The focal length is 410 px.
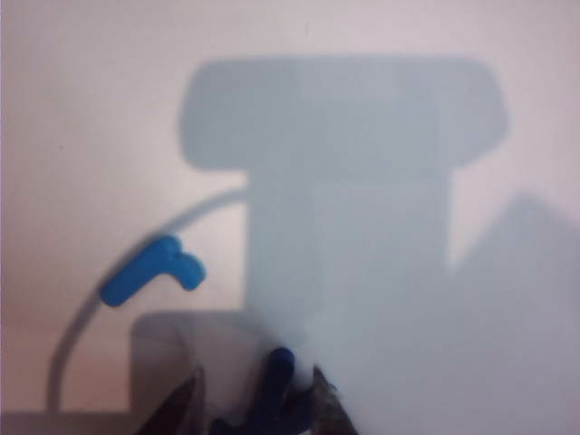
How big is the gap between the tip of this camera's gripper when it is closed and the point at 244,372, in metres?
0.02

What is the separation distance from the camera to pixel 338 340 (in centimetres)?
11.3

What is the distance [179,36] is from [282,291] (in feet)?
0.23

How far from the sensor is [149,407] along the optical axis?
0.12 meters

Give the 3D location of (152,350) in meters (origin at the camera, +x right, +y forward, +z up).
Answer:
(-0.039, 0.113, -0.037)

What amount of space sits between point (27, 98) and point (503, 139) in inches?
4.80

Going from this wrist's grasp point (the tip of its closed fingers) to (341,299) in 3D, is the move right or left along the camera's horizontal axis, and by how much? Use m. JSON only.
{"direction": "right", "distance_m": 0.021}

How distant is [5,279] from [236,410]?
2.82 inches

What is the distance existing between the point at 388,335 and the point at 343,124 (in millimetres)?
58

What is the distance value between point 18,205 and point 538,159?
0.14 m

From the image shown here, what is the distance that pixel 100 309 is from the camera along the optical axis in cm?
11.2

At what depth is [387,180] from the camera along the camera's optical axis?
0.11m

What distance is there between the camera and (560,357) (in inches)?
4.47

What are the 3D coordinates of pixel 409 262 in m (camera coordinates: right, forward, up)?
(0.030, 0.110, -0.012)

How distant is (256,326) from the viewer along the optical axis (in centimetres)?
11.2

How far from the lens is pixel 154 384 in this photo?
0.375 ft

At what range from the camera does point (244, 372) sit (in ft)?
0.37

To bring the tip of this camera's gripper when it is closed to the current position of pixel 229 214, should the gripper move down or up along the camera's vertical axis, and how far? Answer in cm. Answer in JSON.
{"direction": "up", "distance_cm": 3.8}

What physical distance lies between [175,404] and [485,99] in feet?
0.33

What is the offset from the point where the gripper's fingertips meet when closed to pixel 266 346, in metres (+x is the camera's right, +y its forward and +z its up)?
(0.001, 0.017, 0.001)

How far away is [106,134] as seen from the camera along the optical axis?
0.11m

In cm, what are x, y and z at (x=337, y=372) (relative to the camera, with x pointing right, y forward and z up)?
(1.2, 11.4, -4.3)
